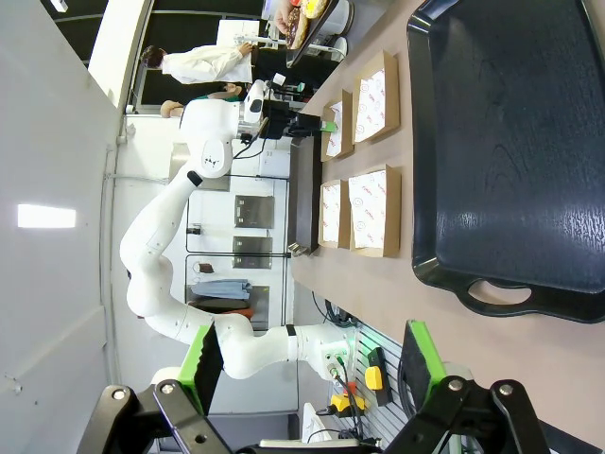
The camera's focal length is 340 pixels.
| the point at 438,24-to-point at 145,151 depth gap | 3.48 m |
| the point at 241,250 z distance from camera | 4.20 m |
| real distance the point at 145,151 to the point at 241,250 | 1.74 m |
